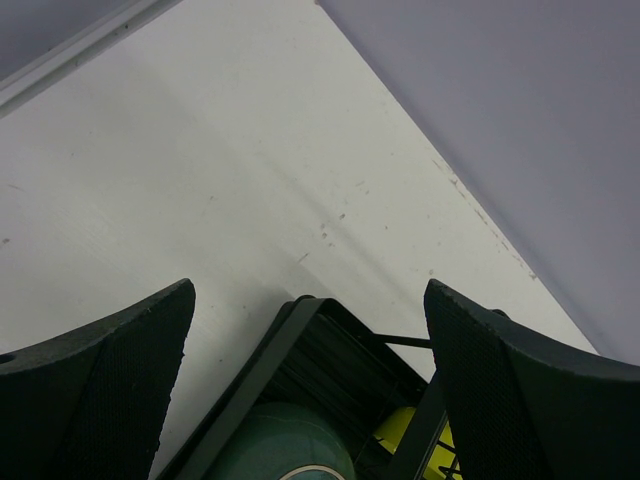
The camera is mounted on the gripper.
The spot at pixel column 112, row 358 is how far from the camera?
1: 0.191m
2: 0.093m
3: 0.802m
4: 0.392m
2
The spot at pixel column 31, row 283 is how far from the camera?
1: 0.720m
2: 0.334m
2
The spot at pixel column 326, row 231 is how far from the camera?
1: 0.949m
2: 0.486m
2
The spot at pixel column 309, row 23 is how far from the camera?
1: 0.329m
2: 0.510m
2
